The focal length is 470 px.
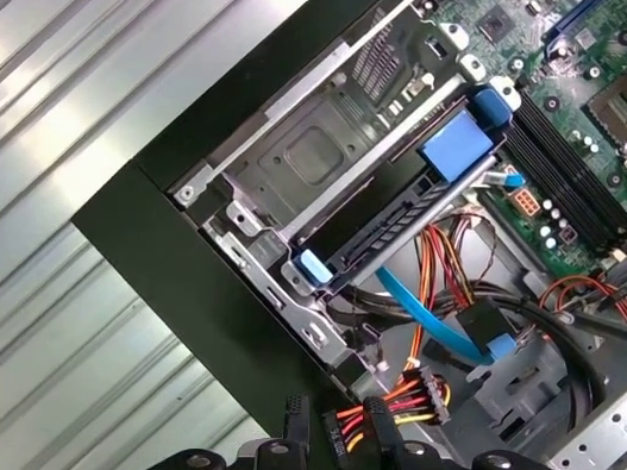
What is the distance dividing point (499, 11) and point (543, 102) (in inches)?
2.94

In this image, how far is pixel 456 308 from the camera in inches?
12.09

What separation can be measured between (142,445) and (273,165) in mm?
242

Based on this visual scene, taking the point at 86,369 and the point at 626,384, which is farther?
the point at 86,369

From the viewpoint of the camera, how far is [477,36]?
345 millimetres

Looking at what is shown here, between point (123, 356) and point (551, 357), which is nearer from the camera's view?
point (551, 357)

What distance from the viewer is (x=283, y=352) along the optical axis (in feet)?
0.63

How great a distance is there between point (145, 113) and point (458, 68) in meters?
0.25

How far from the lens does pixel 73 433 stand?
14.34 inches

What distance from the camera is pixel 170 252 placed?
188mm

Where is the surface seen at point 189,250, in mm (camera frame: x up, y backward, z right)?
(-6, -188, -50)

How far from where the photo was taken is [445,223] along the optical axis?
357mm

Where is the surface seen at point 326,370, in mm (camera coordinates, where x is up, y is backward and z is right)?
(-56, -195, 5)

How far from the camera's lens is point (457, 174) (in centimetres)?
20.8

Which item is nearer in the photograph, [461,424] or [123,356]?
[461,424]

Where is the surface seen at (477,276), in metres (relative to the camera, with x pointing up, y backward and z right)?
(-0.032, -0.362, 0.126)

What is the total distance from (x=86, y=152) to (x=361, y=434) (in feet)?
0.97

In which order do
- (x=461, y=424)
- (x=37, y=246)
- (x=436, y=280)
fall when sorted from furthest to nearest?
(x=37, y=246) → (x=461, y=424) → (x=436, y=280)

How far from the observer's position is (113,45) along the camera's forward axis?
0.36 m

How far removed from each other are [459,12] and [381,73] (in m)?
0.11

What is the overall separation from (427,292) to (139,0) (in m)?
0.30

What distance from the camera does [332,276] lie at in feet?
0.67

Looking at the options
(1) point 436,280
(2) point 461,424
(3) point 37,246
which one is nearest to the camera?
(1) point 436,280
